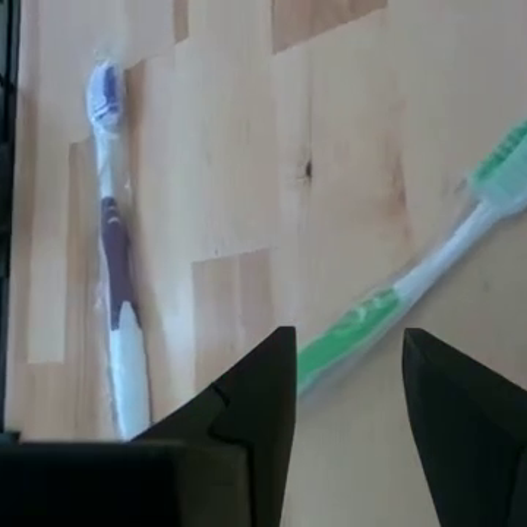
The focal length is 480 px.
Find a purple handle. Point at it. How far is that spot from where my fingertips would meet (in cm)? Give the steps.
Where the fingertips would meet: at (350, 346), depth ≈ 10.9 cm
Purple handle: at (114, 236), depth ≈ 20.5 cm
Forward = object depth - fingertip depth = 20.5 - 10.9 = 9.6 cm
Right of the fingertips ≈ -9.2 cm
Down from the fingertips ≈ -3.1 cm
Total distance = sqrt(forward^2 + right^2 + down^2) = sqrt(9.6^2 + (-9.2)^2 + (-3.1)^2) = 13.7 cm
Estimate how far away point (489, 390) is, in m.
0.073
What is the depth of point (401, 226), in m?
0.143
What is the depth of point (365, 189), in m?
0.151
